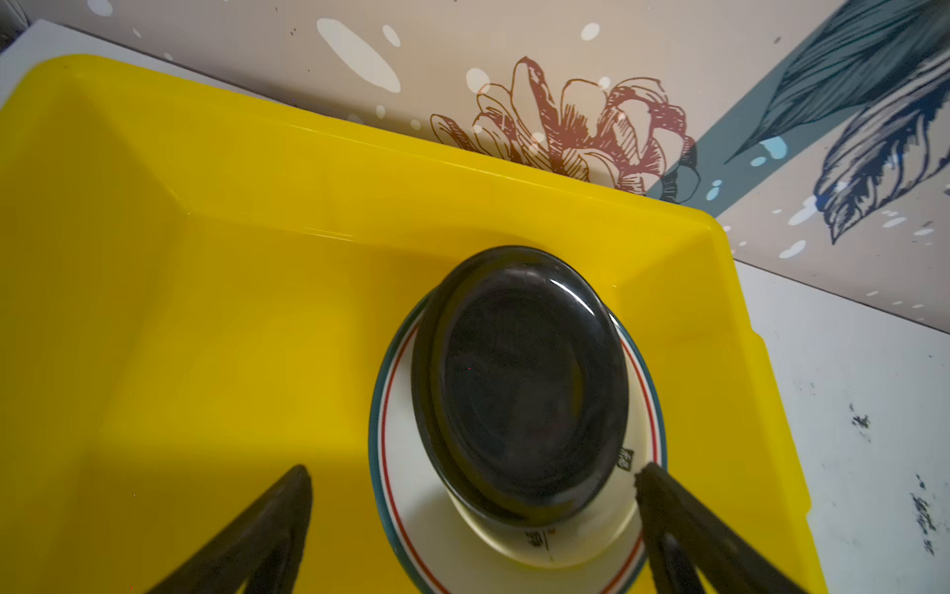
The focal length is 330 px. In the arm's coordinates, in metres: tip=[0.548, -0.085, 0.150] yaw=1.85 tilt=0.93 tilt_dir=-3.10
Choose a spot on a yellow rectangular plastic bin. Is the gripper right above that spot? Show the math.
Yellow rectangular plastic bin: at (206, 308)
Spot straight below the gripper: (414, 468)
Gap right in the image ≈ -0.128 m
Gap up in the image ≈ 0.083 m
Image right, in the arm's axes = (cos(yaw), sin(yaw)) = (cos(1.85), sin(1.85)) = (-0.276, 0.961)
Image up, in the arm's axes = (-sin(yaw), cos(yaw)) = (-0.961, -0.276)
Move = gap right × image right + gap up × image up = -0.128 × (-0.276, 0.961) + 0.083 × (-0.961, -0.276) = (-0.044, -0.146) m
Target = tip + move = (0.548, -0.085) + (-0.044, -0.146) = (0.504, -0.231) m
Distance to move = √((-0.044)² + (-0.146)²) = 0.152 m
Lined up (within 0.02 m)? 0.152 ≥ 0.02, so no
